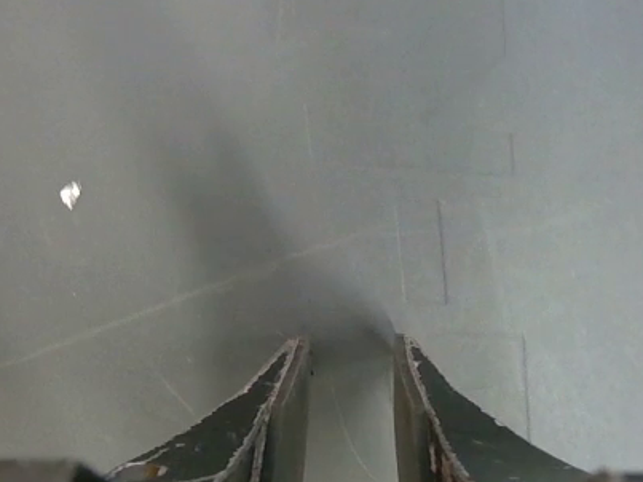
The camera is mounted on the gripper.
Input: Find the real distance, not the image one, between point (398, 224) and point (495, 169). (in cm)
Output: It comes to 2.6 cm.
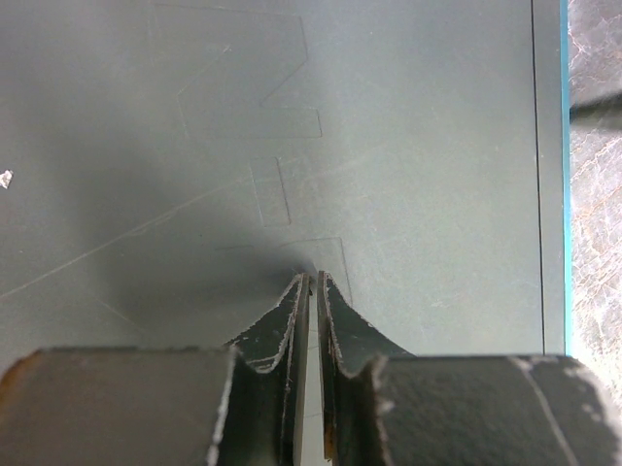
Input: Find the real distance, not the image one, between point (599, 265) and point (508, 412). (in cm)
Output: It comes to 30.4 cm.
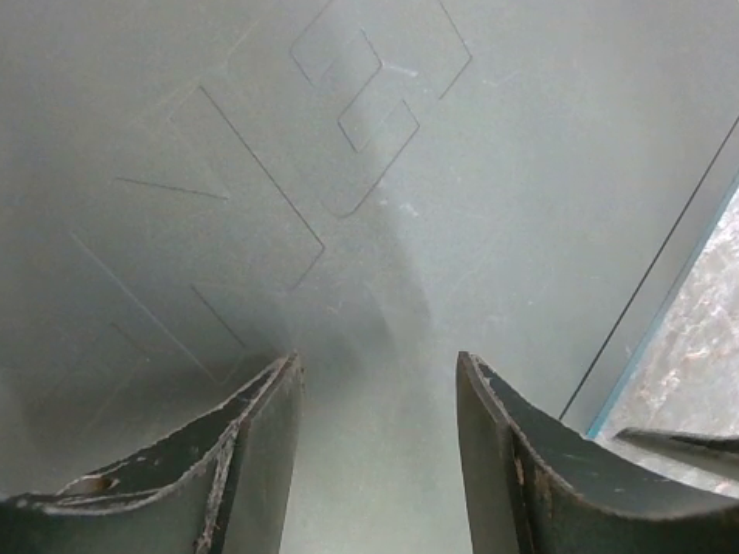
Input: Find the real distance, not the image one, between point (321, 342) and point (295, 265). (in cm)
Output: It comes to 2.2 cm.
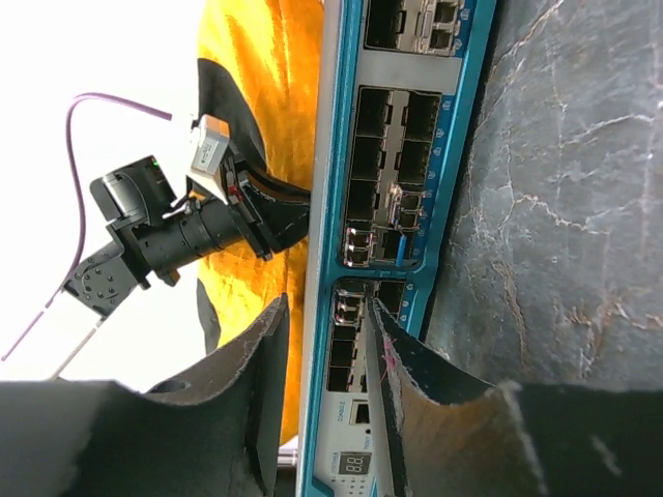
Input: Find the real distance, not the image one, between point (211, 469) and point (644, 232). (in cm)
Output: It comes to 7.6 cm.
